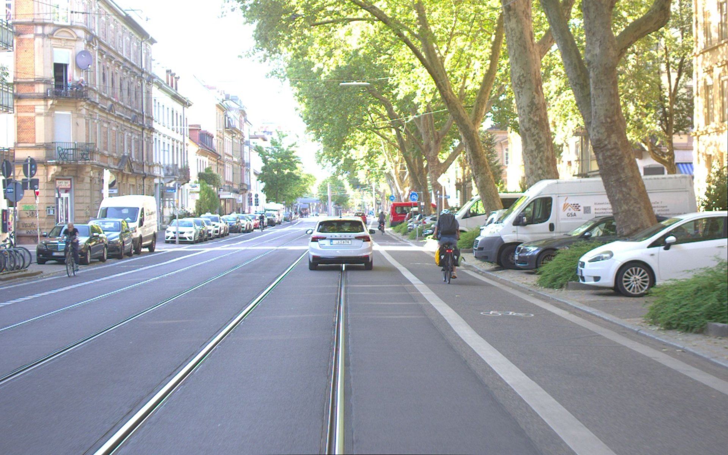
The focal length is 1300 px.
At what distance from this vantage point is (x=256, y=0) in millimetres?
45294

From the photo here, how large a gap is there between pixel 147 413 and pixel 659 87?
176 feet

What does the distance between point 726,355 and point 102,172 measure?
216 feet

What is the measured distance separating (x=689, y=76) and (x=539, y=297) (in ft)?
172

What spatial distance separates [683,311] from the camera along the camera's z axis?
16.7 m

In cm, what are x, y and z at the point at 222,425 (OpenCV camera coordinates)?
(-99, 144, 927)

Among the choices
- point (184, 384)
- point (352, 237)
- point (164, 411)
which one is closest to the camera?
point (164, 411)

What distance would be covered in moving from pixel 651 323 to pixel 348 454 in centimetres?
1107

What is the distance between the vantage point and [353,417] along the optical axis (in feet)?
31.6

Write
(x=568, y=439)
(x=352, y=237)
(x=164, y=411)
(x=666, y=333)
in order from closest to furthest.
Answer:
(x=568, y=439)
(x=164, y=411)
(x=666, y=333)
(x=352, y=237)

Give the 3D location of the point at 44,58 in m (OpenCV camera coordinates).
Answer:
(-17.94, -9.25, 73.52)

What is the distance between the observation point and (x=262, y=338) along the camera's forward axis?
1564 centimetres

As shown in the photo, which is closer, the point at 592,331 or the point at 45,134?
the point at 592,331

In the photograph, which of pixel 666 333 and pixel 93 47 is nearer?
pixel 666 333

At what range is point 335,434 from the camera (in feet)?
29.1

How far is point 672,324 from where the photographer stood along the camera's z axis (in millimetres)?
16939

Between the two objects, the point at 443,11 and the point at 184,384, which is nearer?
the point at 184,384

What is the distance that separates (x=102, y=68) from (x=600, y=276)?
59193 mm

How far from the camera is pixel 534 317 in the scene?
1946cm

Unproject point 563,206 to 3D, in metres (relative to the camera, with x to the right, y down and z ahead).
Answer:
(5.40, -0.45, 34.77)

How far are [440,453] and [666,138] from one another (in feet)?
210

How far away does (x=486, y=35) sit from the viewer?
5216cm

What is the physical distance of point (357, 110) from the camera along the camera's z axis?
251 ft
